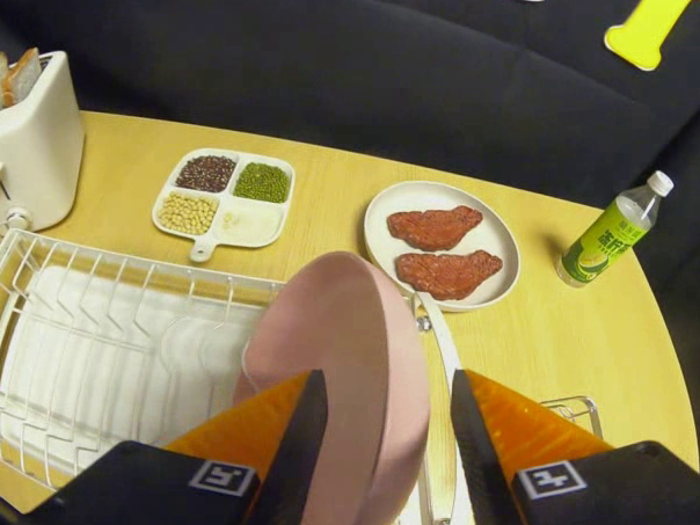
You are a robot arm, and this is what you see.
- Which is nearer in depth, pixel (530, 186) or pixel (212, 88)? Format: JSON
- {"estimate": "pixel (212, 88)"}
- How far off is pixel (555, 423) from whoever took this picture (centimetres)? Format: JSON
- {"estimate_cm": 9.4}
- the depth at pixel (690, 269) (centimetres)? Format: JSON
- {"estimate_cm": 66.1}
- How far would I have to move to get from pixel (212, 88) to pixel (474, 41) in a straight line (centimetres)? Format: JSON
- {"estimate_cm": 41.0}
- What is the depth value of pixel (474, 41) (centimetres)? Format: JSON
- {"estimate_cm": 44.5}
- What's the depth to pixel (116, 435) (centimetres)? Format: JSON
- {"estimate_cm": 24.2}
